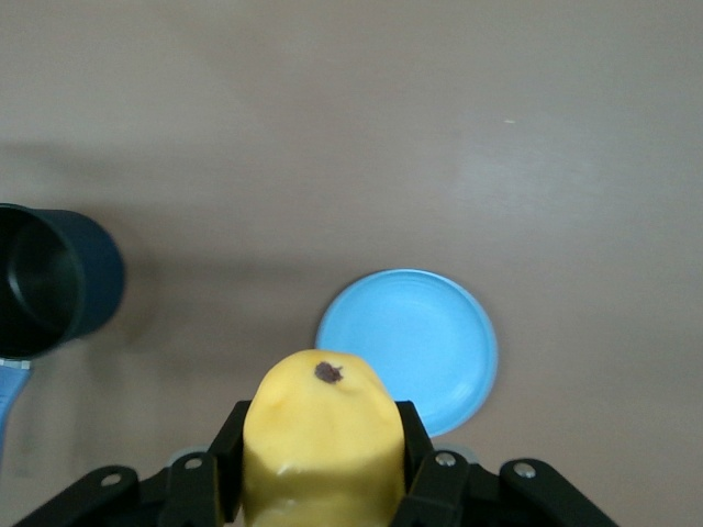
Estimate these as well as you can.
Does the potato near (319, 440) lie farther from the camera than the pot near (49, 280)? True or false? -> false
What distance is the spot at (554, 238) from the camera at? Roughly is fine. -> 18 inches
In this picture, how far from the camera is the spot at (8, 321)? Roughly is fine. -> 20 inches
